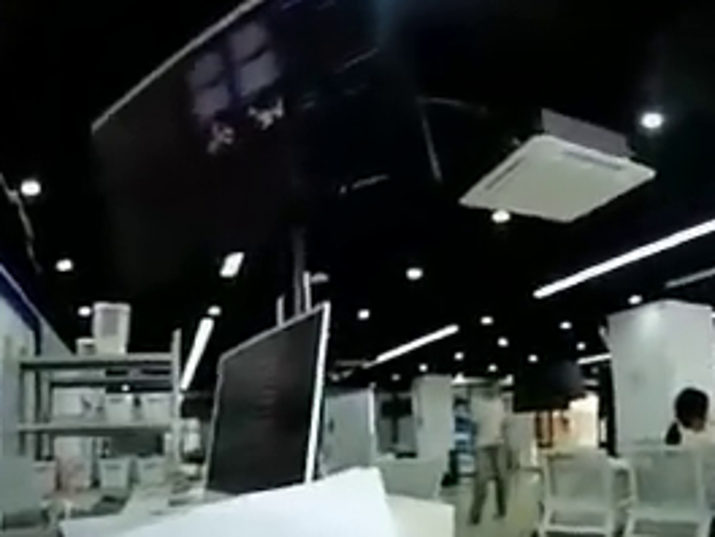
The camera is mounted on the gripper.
Query: Checking: how far is pixel (505, 161) from the monitor at pixel (269, 400)? Reply in plain English.
Result: Taking depth into account, pixel (505, 161) and the monitor at pixel (269, 400) are 8.8ft apart.
Query: For this photo, is the monitor at pixel (269, 400) or pixel (505, 161) closer to the camera? Reply in plain English.
Result: When the monitor at pixel (269, 400) and pixel (505, 161) are compared by distance to the camera, the closer is the monitor at pixel (269, 400).
Query: Estimate the true distance between pixel (532, 432) and pixel (710, 459). Reply in plain English.
Result: In the real scene, pixel (532, 432) and pixel (710, 459) are separated by 7.9ft, point to point.
